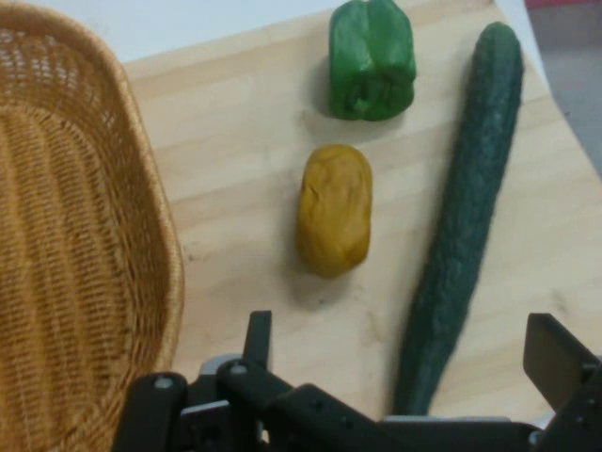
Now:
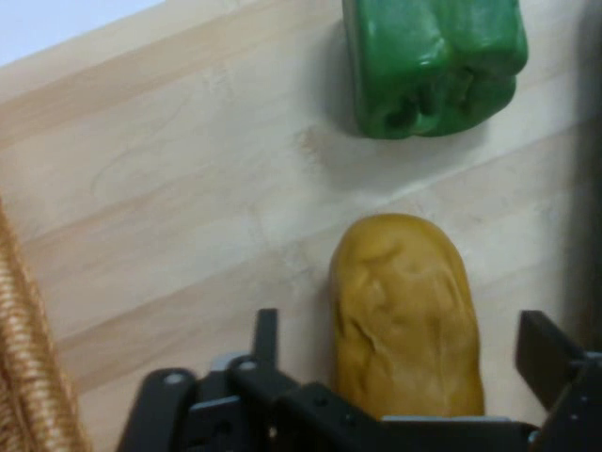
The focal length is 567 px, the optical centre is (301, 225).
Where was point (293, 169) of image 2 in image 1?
[291, 131]
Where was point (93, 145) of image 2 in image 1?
[178, 109]
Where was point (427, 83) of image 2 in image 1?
[363, 82]
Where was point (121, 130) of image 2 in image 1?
[195, 102]
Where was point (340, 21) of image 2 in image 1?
[328, 55]
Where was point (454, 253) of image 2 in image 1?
[367, 165]
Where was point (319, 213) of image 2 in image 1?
[303, 155]
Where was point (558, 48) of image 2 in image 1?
[450, 81]
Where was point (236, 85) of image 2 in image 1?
[264, 84]
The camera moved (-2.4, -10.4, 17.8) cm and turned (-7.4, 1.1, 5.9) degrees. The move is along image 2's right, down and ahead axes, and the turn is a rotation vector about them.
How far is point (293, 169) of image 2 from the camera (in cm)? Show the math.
Match in image 1: (291, 131)
Lens distortion: small
Without the rotation = (291, 131) rotated by (7.4, -1.1, -5.9) degrees = (266, 56)
Shift in y = 56 − 169 = -113 px
Pixels from centre = 56 − 225 = -169 px
Depth = (focal length × move down − pixels from centre × move ahead) / shift = (567 × (-10.4) − (-169) × 17.8) / (-113) = (-5896.8 − (-3008.2)) / (-113) = -2888.6 / (-113) = 25.6 cm
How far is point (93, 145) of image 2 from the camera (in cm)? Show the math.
Match in image 1: (178, 109)
Lens distortion: small
Without the rotation = (178, 109) rotated by (7.4, -1.1, -5.9) degrees = (147, 44)
Shift in y = 44 − 145 = -101 px
Pixels from centre = 44 − 225 = -181 px
Depth = (focal length × move down − pixels from centre × move ahead) / shift = (567 × (-10.4) − (-181) × 17.8) / (-101) = (-5896.8 − (-3221.8)) / (-101) = -2675 / (-101) = 26.5 cm
